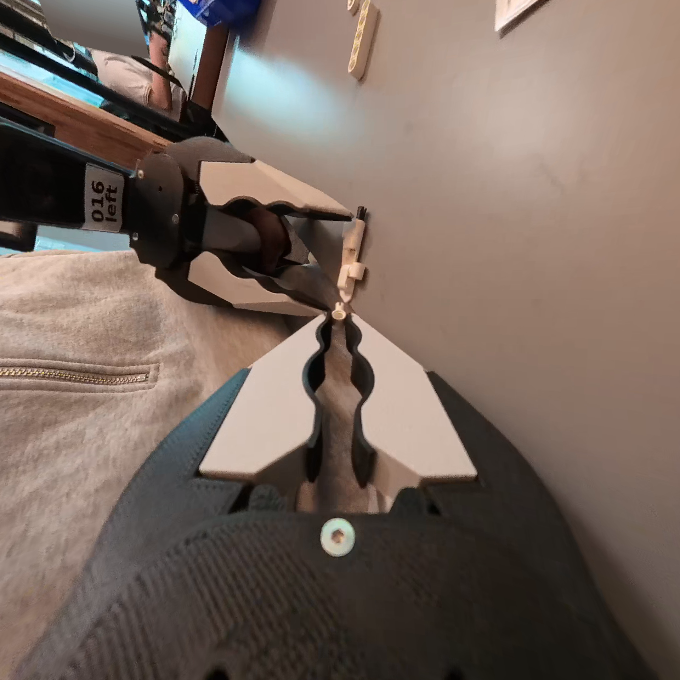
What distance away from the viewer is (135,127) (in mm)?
1429

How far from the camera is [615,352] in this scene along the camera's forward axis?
0.256 ft

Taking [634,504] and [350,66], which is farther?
[350,66]

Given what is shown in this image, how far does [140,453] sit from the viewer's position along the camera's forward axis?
16.1cm

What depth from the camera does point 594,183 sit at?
0.09 metres

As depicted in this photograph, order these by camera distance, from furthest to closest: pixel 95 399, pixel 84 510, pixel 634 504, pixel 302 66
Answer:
pixel 302 66 → pixel 95 399 → pixel 84 510 → pixel 634 504

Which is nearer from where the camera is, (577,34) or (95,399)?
(577,34)

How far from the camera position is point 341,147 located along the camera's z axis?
7.52 inches

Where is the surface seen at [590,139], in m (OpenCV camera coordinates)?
(0.076, -0.061, 0.087)

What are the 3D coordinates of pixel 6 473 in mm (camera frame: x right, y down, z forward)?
(-164, 66, 141)

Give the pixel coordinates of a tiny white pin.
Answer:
(339,314)

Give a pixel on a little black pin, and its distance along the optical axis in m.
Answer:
[360, 211], 0.161 m

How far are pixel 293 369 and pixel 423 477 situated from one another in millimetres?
50

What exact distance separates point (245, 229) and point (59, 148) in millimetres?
100

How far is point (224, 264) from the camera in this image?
18.3 centimetres

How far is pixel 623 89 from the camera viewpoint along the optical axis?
8.2 centimetres

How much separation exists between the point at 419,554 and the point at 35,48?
956 mm

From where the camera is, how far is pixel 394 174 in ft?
0.49

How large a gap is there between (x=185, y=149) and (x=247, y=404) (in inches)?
7.22
